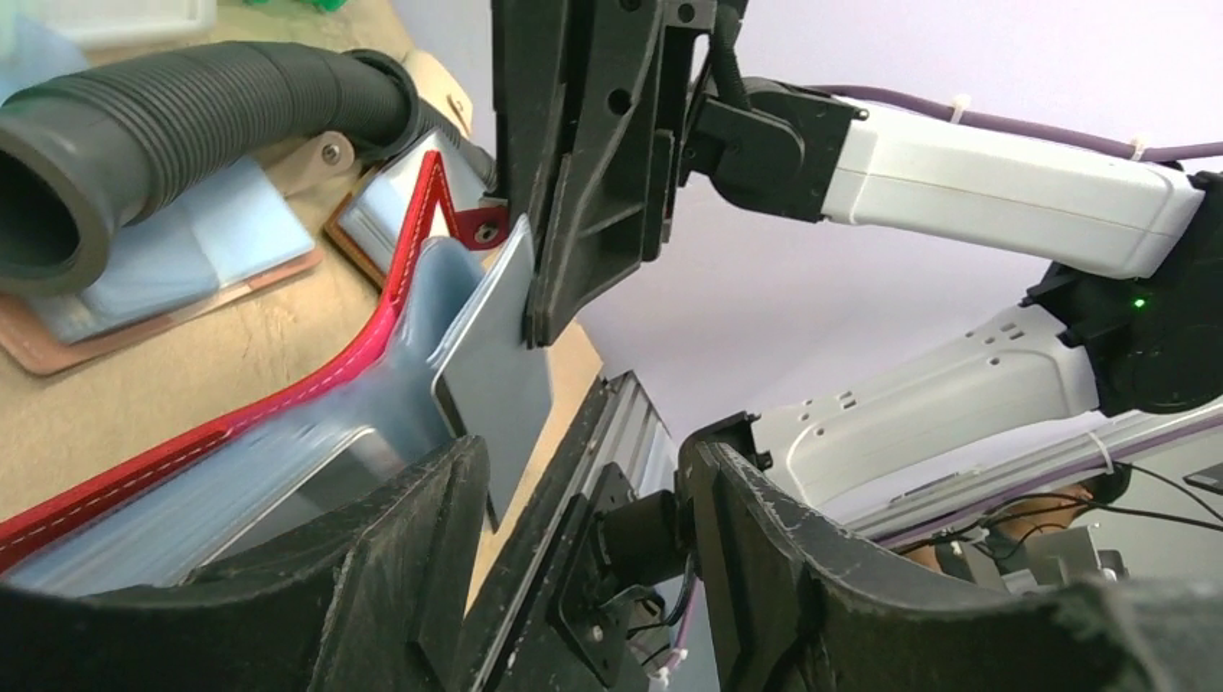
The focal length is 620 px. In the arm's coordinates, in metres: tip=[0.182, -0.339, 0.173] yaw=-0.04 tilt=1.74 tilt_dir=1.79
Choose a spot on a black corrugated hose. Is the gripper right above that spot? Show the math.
Black corrugated hose: at (129, 129)
Where the gripper would land: (160, 674)
Gap right in the image ~ -0.130 m
Gap up in the image ~ 0.089 m
Image right, in the arm's axes = (cos(yaw), sin(yaw)) = (cos(-0.04), sin(-0.04)) = (0.999, -0.040)
Image up, in the arm's axes = (-sin(yaw), cos(yaw)) = (0.040, 0.999)
Move = gap right * image right + gap up * image up = -0.130 * (0.999, -0.040) + 0.089 * (0.040, 0.999) = (-0.126, 0.094) m
New position = tip + move = (0.182, -0.339) + (-0.126, 0.094) = (0.056, -0.245) m
Distance to move = sqrt((-0.126)**2 + 0.094**2) = 0.157 m
Lined up (within 0.02 m)? 0.157 >= 0.02, so no
